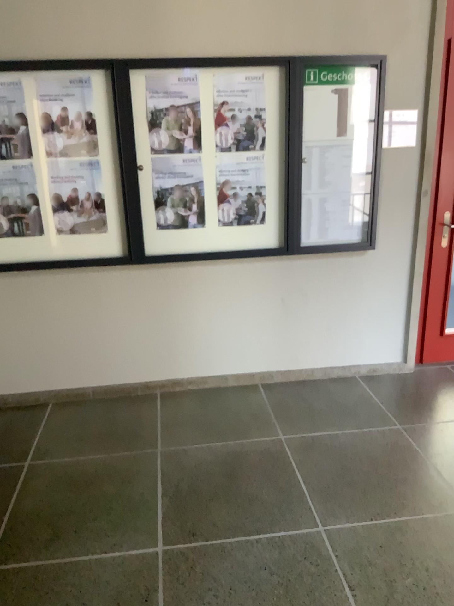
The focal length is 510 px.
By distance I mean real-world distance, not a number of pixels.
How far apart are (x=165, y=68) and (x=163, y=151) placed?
438mm

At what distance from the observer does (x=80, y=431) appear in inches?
114

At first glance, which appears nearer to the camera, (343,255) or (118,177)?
(118,177)

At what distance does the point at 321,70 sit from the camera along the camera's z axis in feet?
9.54

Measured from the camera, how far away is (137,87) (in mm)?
2760

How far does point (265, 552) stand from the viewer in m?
2.02

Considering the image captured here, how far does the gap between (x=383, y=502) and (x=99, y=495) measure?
130cm

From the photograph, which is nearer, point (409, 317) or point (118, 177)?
point (118, 177)

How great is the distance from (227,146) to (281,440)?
5.57 ft

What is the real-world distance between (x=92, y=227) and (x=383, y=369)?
2.15 m

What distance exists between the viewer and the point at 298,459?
102 inches

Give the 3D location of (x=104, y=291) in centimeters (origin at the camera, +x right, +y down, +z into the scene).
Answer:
(-76, -7, 314)

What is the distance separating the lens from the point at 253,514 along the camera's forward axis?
87.8 inches

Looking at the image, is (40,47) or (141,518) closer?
(141,518)

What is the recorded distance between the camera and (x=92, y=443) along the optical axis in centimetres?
277

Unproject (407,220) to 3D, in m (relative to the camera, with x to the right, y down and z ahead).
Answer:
(1.15, -0.53, 3.24)

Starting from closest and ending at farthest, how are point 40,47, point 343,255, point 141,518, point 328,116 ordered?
point 141,518
point 40,47
point 328,116
point 343,255

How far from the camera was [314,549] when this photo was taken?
6.66 ft

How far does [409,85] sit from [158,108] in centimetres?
148

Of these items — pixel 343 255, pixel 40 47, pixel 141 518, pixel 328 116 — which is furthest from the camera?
pixel 343 255

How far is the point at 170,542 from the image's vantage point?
2084mm

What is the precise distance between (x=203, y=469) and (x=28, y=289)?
1514 mm

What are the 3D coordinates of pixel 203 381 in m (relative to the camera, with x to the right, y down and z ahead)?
(-0.16, 0.52, 3.38)
